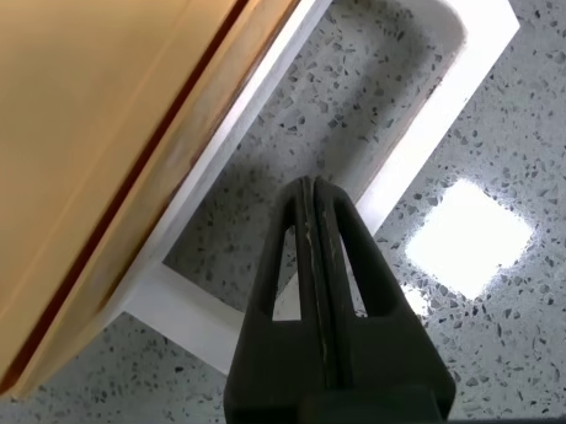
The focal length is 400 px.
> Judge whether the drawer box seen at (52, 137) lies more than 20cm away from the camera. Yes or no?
no
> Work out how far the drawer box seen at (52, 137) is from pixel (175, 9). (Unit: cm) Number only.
4.0
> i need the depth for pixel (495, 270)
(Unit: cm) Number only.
16.5
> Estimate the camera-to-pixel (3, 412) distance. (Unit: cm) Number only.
17.6
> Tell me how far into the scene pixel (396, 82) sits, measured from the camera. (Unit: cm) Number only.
15.9
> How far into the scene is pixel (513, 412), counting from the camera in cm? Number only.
17.1
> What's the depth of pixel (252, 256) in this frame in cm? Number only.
16.7
